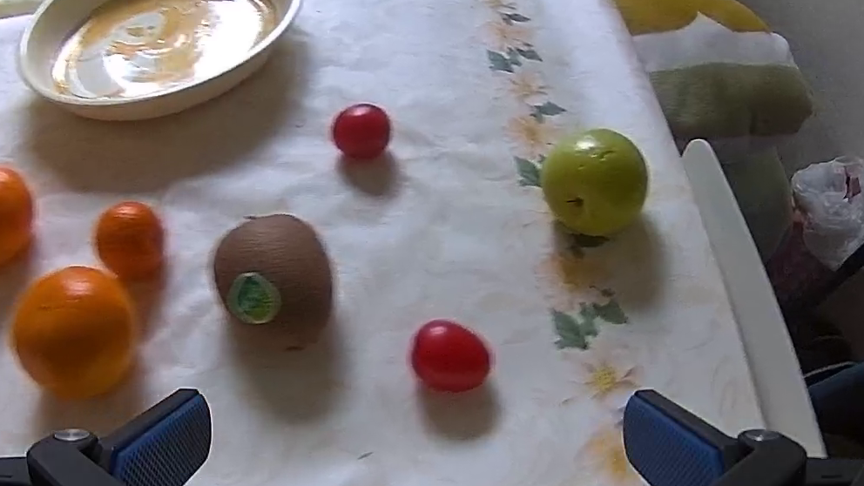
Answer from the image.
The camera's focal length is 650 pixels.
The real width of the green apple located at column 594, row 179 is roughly 0.053 m.
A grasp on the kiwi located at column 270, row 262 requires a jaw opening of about 0.056 m.
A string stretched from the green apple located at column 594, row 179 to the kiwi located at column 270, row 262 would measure 0.152 m.
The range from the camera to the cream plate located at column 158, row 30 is 0.417 m.
